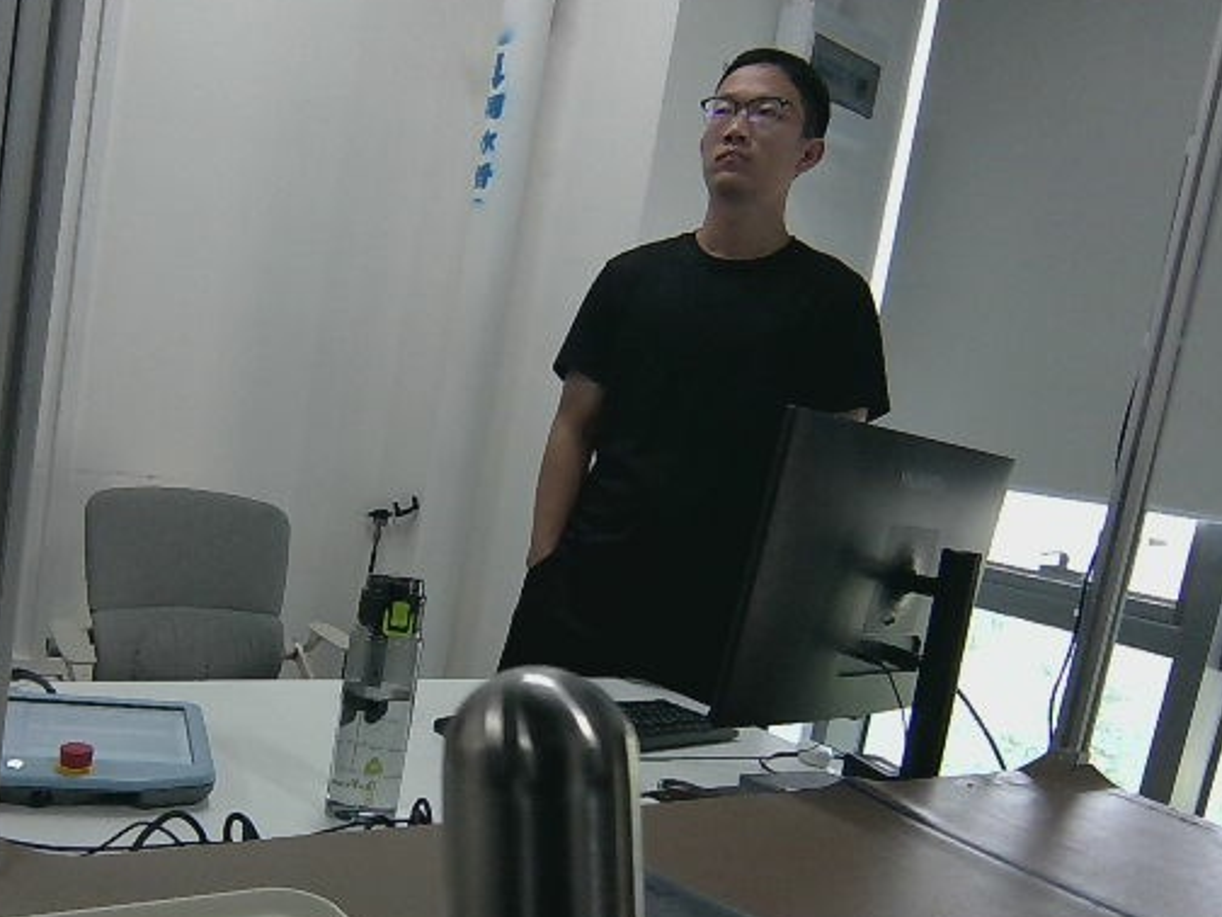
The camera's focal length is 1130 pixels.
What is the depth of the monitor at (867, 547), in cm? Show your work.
Real size ≈ 31.6 cm
Edge pixels: (825, 718), (896, 431)
Size in the image = √((896 - 825)² + (718 - 431)²) = 296 px
Distance = focal length · real size / size in the image = 1130 · 31.6 / 296 = 120.6 cm
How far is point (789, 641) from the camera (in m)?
1.141
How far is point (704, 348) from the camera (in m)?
1.747
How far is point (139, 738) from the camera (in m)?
1.115
